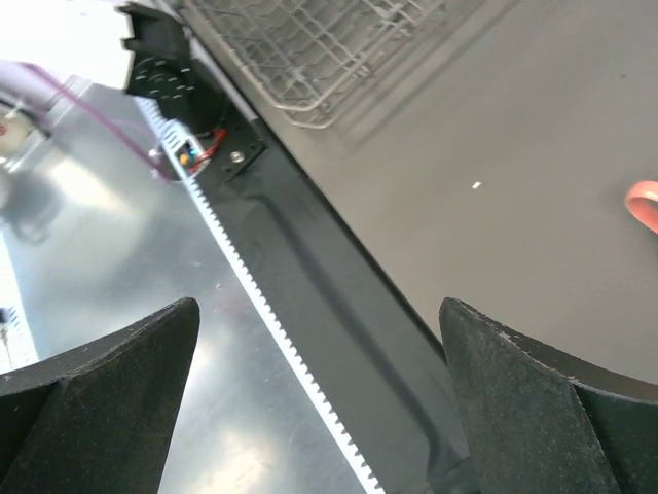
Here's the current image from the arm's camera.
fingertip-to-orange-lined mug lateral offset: right by 21.3 cm
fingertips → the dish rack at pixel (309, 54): 42.2 cm
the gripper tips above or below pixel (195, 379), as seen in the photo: above
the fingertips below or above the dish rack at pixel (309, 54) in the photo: below
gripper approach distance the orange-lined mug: 11.8 cm
